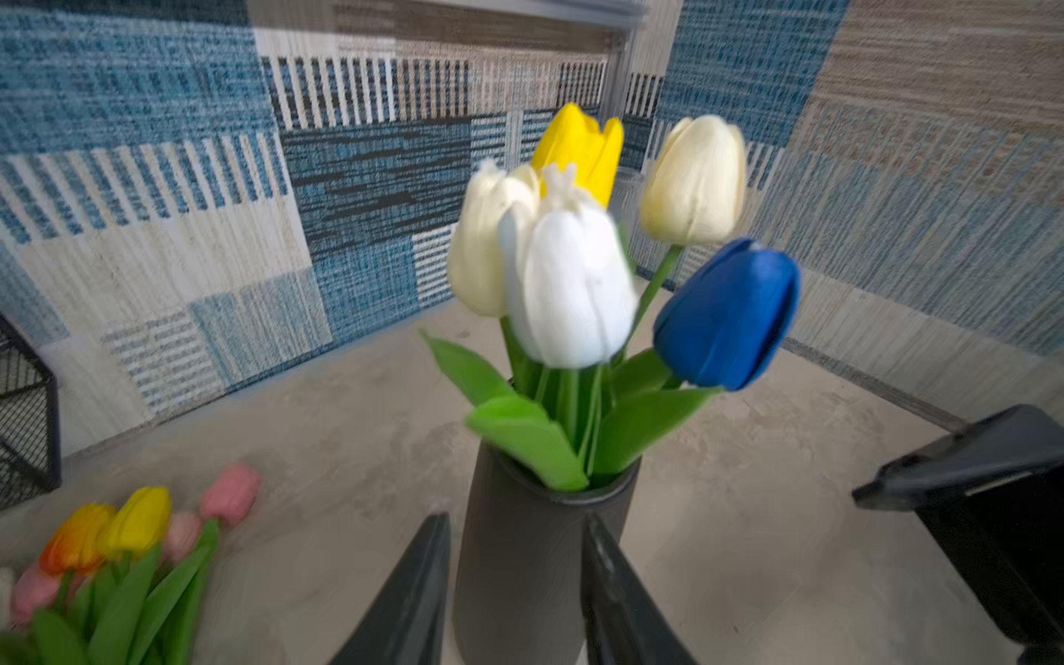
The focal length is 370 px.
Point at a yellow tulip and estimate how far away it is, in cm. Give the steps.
Position in the image: (134, 532)
Endpoints: (120, 510), (160, 541)
Size in the image = sqrt((160 - 120)**2 + (541 - 510)**2) = 51 px
Physical size ~ 3.4 cm
Depth = focal length * physical size / size in the image = 370 * 3.4 / 51 = 24.7 cm
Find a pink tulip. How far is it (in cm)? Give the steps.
Position in the image: (227, 500)
Endpoints: (215, 482), (249, 511)
Size in the image = sqrt((249 - 215)**2 + (511 - 482)**2) = 45 px
Physical size ~ 3.7 cm
Depth = focal length * physical size / size in the image = 370 * 3.7 / 45 = 30.4 cm
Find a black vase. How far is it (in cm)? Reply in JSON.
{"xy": [518, 622], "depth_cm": 18.5}
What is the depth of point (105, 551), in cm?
25.6
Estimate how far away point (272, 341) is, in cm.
47.2
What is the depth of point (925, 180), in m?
0.455
